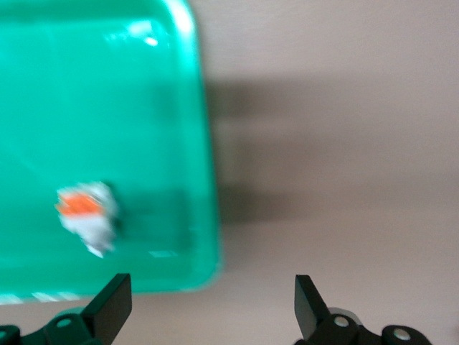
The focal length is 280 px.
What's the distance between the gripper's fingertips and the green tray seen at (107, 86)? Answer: 17.2 cm
